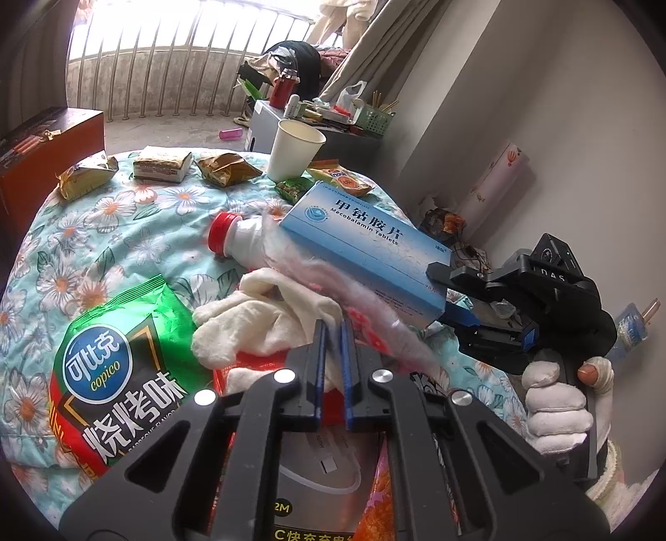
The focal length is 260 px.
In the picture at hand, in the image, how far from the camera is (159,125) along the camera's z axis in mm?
1333

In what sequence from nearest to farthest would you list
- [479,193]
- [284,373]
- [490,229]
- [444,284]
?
[284,373]
[444,284]
[479,193]
[490,229]

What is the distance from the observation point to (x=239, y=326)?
5.17 inches

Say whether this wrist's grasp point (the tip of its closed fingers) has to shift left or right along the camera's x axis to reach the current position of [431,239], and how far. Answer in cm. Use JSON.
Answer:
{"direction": "right", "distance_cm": 8.4}

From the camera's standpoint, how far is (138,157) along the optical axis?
0.24 m

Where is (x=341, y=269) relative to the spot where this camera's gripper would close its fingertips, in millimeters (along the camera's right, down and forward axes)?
(4, -32, 43)

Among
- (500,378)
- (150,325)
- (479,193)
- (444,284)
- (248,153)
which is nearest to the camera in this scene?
(150,325)

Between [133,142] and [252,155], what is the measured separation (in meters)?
1.49

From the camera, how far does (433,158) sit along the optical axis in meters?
1.35

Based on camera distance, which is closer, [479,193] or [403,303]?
[403,303]

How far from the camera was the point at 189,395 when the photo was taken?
126 mm

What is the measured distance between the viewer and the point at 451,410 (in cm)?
6.1

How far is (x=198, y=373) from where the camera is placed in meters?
0.14

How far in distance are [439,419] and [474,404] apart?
1.2 centimetres

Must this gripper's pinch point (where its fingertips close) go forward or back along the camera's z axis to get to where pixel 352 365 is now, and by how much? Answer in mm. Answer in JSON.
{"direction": "back", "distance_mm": 44}

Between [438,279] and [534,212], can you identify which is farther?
[534,212]

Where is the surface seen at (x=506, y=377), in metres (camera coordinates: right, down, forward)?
(0.248, 0.163, 0.282)

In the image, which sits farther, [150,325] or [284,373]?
[150,325]

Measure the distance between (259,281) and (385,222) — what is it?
4.42 inches

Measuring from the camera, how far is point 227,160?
31.0 cm

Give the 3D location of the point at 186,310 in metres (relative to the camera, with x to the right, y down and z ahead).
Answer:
(-0.119, 0.037, 0.179)

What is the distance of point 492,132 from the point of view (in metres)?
1.32

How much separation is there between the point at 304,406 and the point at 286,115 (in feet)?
3.54

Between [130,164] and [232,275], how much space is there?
259 millimetres

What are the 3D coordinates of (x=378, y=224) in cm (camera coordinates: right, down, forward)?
(3.5, -3.3, 20.3)

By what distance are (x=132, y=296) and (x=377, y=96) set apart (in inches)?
52.73

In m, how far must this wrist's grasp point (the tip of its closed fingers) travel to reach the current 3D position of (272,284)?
0.05
